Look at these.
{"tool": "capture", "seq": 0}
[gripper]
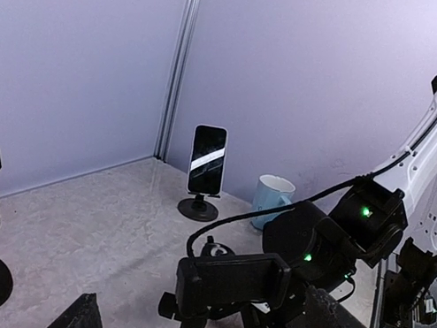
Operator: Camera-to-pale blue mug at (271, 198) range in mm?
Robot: Around 656 millimetres.
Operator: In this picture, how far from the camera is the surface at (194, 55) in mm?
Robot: Around 896 millimetres.
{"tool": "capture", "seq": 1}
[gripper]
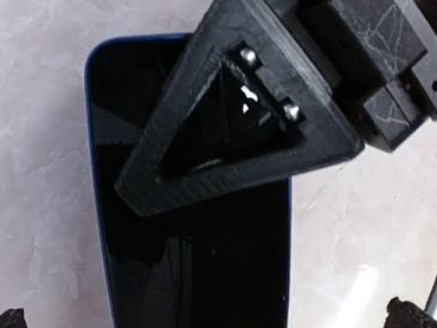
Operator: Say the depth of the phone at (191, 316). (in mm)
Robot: Around 162 millimetres.
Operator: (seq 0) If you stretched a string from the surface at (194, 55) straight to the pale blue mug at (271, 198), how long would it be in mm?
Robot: Around 499 millimetres.
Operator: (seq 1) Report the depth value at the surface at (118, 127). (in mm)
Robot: Around 140 millimetres.
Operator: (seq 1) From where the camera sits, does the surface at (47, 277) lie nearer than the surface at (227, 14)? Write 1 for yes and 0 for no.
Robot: 0
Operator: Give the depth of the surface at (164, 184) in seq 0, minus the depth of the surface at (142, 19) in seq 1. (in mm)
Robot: 463 millimetres.
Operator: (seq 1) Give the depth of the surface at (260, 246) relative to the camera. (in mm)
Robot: Around 156 millimetres.
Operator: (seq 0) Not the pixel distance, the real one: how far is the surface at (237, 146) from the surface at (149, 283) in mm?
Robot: Around 518 millimetres.
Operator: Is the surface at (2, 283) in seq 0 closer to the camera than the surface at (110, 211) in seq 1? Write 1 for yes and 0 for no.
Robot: 0
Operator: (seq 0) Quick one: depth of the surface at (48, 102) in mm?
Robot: Around 589 millimetres.
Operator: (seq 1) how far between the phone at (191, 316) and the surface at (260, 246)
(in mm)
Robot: Around 41 millimetres.
